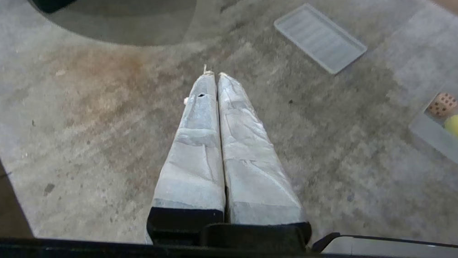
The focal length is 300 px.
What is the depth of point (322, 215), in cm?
69.5
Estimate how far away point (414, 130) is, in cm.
82.2
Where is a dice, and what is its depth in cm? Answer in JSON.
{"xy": [443, 104], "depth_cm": 81.9}
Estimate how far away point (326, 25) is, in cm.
103.3
